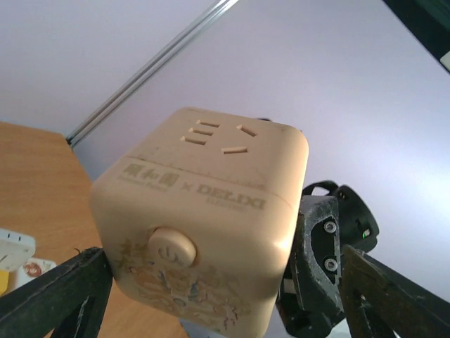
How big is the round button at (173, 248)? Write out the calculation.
Real span ~ 1.3 cm
Endpoints: (150, 237), (194, 258)
Apparent span = sqrt((194 - 150)**2 + (258 - 237)**2) = 49 px
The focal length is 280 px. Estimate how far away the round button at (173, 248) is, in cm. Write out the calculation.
Distance = focal length * real span / apparent span = 280 * 1.3 / 49 = 7.4 cm
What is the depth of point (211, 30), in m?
0.79
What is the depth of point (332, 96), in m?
0.71
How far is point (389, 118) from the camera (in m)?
0.67
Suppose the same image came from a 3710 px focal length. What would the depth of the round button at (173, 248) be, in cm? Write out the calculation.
Distance = focal length * real span / apparent span = 3710 * 1.3 / 49 = 98.4 cm
